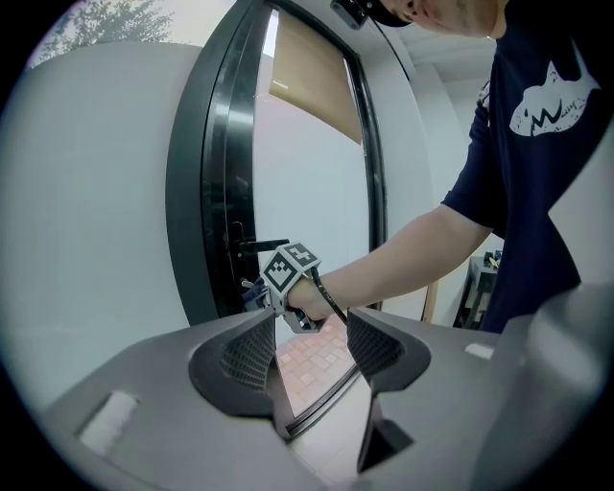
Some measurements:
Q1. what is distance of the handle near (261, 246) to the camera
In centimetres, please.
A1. 29.9 centimetres.

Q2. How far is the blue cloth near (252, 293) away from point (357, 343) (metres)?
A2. 0.280 metres.

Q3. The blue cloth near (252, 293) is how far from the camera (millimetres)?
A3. 304 millimetres.

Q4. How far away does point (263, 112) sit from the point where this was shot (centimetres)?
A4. 32.5 centimetres.

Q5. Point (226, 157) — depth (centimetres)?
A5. 25.6 centimetres.

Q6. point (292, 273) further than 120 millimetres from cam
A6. Yep.

